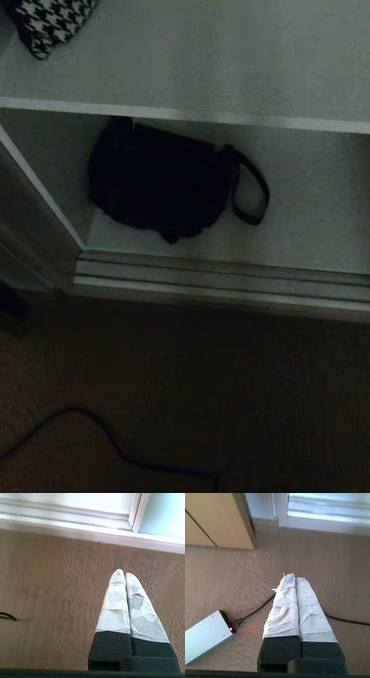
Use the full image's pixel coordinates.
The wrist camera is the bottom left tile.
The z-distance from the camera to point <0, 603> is 68.8 cm.
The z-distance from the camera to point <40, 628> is 65.9 cm.
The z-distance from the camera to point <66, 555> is 71.8 cm.
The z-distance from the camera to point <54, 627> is 65.6 cm.
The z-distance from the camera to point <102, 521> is 66.6 cm.
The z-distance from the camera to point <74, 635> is 64.5 cm.
